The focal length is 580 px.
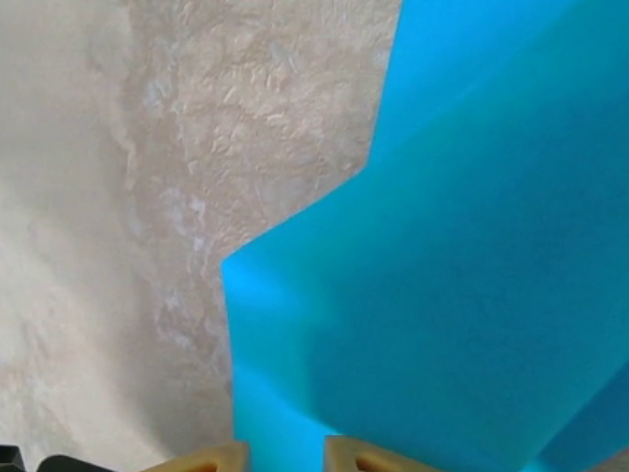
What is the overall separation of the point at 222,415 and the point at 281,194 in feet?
0.231

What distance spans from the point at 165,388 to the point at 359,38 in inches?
4.93

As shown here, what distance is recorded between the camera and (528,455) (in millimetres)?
93

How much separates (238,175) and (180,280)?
4.3cm

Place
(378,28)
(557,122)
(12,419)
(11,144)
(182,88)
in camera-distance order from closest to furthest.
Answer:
(557,122)
(378,28)
(182,88)
(11,144)
(12,419)

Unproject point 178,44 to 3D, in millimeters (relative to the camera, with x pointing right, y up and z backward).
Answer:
(-33, 46, -139)

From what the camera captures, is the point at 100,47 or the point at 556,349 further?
the point at 100,47

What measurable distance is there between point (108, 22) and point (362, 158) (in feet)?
0.310

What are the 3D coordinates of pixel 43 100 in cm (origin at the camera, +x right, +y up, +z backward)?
(-9.5, 4.7, -19.8)

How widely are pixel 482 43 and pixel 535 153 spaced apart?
0.063 ft

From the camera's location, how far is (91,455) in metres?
0.236

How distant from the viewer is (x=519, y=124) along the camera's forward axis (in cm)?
8.1

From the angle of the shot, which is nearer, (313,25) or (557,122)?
(557,122)

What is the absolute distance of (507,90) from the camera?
3.21 inches

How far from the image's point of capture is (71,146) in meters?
0.190

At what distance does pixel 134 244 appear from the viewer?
0.570 feet

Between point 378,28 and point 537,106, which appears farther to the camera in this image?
point 378,28

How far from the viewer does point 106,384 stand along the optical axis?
0.688ft

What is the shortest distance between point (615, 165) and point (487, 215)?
1.8 centimetres

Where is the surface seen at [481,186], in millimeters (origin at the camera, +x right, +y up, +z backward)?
(24, 7, -86)

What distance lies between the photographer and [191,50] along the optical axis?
0.135 meters

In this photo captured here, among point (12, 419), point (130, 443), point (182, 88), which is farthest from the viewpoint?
point (12, 419)

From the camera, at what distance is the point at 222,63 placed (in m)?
0.129
